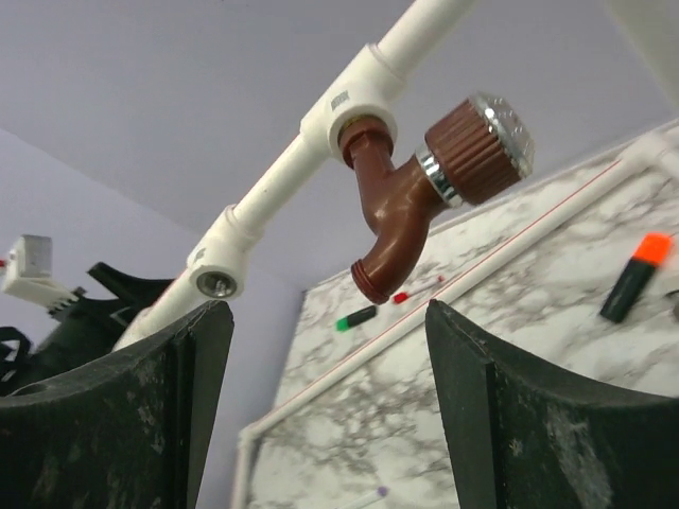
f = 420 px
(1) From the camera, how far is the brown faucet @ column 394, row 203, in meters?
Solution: 0.166m
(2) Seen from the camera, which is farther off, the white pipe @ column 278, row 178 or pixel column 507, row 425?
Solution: the white pipe @ column 278, row 178
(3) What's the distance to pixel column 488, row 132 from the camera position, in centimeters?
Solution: 14.2cm
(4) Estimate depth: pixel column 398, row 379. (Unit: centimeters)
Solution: 65.4cm
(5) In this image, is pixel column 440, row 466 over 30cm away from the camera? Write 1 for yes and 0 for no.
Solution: 1
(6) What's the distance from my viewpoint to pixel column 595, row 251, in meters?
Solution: 0.500m
